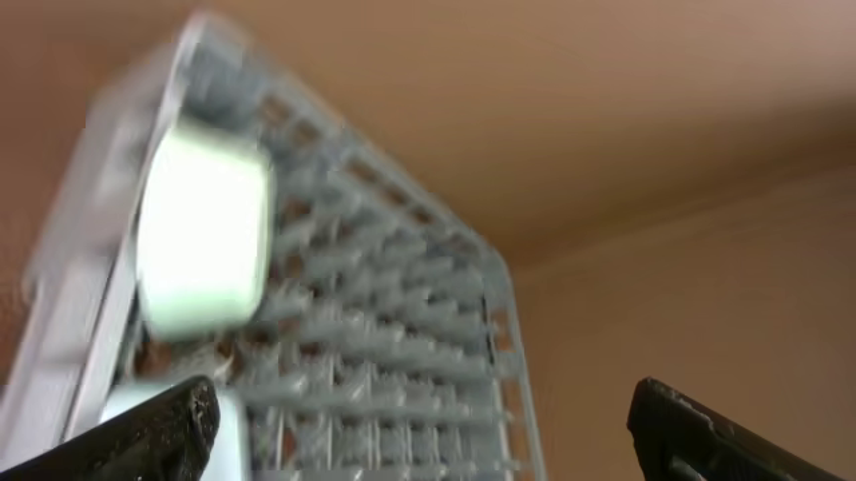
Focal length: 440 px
the grey rack near (389, 361) forward offset from the fingertips along the gripper's axis (metres) = 0.283
the pale green bowl near (202, 233) left-right offset from the jaws (metres) = 0.106 left
the grey rack near (389, 361) sideways distance from gripper (metres) = 0.037 left
